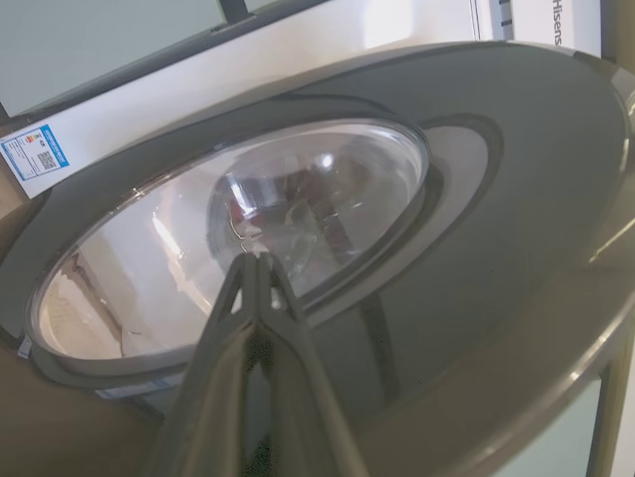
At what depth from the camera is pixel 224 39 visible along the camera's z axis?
0.444 meters

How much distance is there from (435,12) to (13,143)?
640 mm

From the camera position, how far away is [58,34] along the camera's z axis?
0.459m

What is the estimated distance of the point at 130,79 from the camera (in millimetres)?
479

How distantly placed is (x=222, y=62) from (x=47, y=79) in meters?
0.277

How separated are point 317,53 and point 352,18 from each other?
0.171 ft

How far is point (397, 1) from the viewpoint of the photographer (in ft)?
1.324

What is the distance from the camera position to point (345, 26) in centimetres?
42.2

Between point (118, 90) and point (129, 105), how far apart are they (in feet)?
0.081

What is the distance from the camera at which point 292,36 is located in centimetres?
43.2

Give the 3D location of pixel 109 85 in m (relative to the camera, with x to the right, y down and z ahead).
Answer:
(-0.291, -0.214, 0.487)

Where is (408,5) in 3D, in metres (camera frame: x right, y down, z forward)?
(0.096, -0.249, 0.404)

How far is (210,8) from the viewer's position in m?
0.428

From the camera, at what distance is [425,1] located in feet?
1.316

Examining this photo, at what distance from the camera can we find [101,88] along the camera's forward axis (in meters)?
0.490

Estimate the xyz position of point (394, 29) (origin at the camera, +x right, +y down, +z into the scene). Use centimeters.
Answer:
(8.4, -22.9, 41.6)

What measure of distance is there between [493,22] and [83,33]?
0.500m
